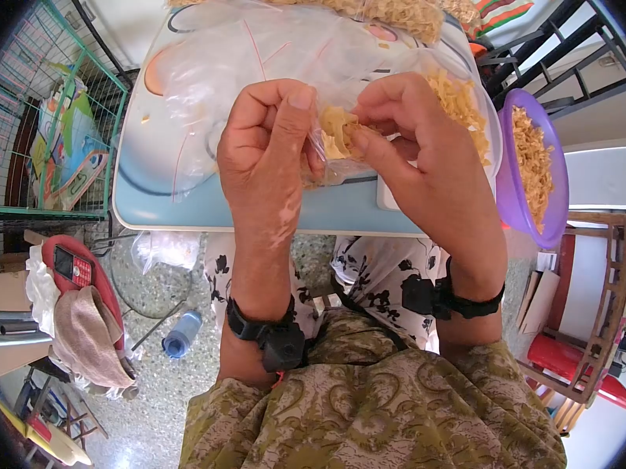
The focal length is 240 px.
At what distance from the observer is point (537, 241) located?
314 millimetres

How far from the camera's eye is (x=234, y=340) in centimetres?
22.4

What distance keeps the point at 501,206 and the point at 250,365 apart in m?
0.521

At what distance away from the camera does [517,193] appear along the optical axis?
30.3 centimetres

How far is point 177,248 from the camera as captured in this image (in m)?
0.591

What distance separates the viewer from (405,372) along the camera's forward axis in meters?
0.215

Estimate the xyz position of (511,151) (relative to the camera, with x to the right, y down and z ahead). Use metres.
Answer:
(0.342, -0.145, 0.293)

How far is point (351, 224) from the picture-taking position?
30.8 cm

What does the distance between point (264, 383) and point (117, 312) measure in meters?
0.299

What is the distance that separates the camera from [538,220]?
40.0 cm

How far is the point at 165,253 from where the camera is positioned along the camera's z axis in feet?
1.831

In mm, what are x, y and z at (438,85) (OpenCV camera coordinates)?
(144, -174, 213)

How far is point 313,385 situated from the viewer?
210 mm

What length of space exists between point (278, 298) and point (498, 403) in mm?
247

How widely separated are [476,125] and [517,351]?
6.149 ft

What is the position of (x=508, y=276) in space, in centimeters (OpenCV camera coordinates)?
(107.4, 23.0, 98.7)
